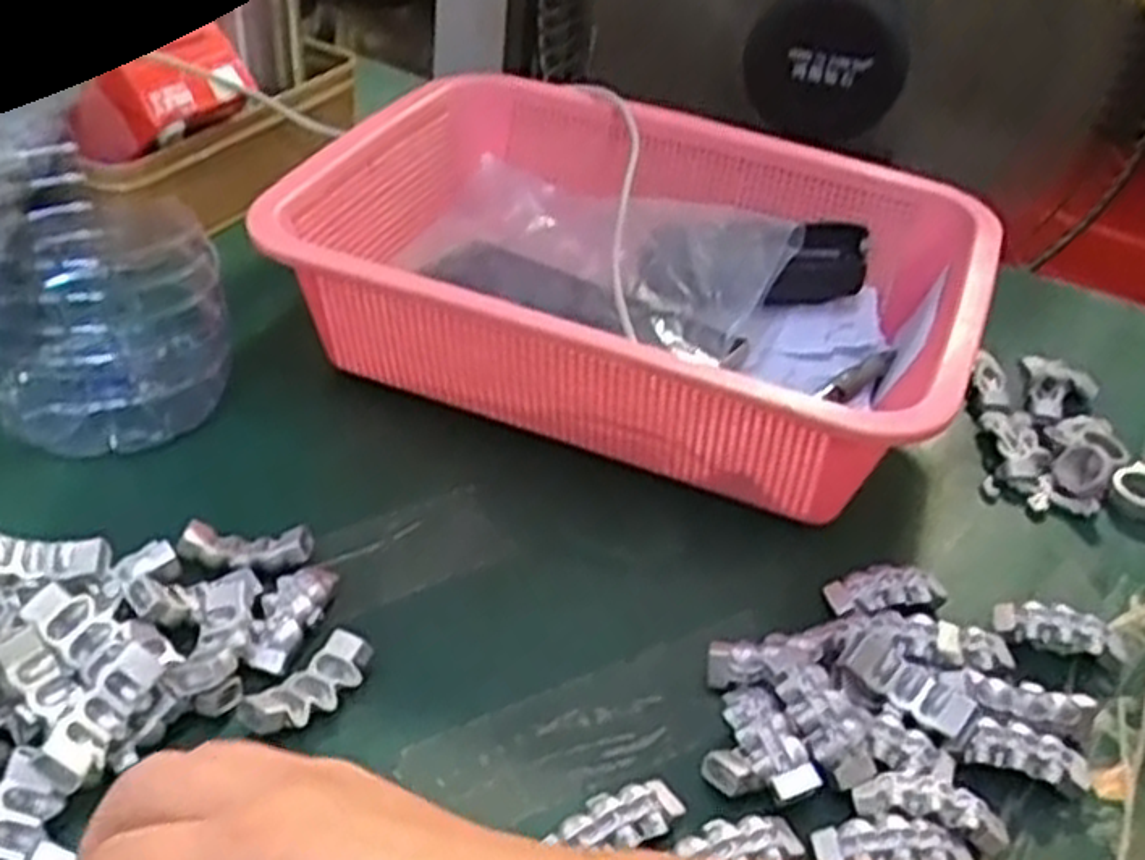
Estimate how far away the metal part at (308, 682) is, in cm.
38.6
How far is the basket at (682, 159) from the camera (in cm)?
54.5
